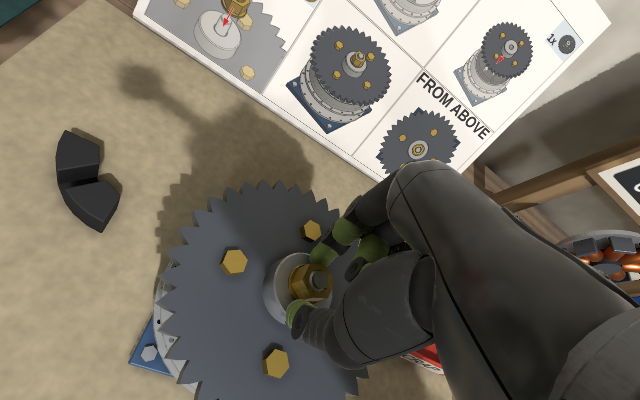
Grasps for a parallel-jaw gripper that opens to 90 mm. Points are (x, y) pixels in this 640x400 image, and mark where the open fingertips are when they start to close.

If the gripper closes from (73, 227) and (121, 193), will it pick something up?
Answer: Yes

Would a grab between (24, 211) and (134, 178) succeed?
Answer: Yes

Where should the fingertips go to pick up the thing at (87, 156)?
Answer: [[41, 196], [118, 179]]

